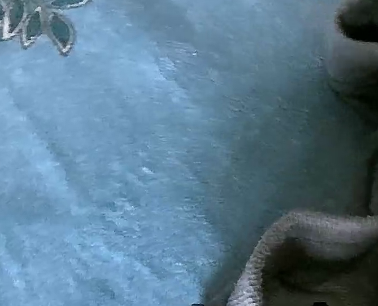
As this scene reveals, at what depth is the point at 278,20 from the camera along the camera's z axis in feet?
0.740

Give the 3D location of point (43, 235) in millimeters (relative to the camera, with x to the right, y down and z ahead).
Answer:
(-61, 32, 165)

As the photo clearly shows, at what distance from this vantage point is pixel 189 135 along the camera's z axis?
191 mm

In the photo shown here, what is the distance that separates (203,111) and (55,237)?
0.285 feet

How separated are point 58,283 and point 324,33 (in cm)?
19.0

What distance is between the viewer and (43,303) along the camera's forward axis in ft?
0.509

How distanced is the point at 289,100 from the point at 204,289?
0.102 m

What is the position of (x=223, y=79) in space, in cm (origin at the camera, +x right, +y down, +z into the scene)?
(1.6, -3.6, 20.5)

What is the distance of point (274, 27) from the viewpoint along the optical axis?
223 millimetres

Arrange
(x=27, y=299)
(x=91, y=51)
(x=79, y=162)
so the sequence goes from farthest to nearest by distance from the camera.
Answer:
(x=91, y=51) > (x=79, y=162) > (x=27, y=299)

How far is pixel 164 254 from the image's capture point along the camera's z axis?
16.9 centimetres

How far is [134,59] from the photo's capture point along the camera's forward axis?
202mm

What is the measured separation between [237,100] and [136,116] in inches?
1.93

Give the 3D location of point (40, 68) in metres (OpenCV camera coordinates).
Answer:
(-0.073, -0.042, 0.194)

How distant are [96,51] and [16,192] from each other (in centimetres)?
7.8

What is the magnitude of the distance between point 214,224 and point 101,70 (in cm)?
9.0

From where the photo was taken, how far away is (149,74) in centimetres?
20.0

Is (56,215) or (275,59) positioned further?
(275,59)

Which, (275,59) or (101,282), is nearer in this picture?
(101,282)

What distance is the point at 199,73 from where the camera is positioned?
20.4cm

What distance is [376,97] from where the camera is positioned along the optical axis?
0.203 metres

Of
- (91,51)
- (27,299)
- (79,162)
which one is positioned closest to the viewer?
(27,299)

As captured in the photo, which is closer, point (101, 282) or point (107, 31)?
point (101, 282)
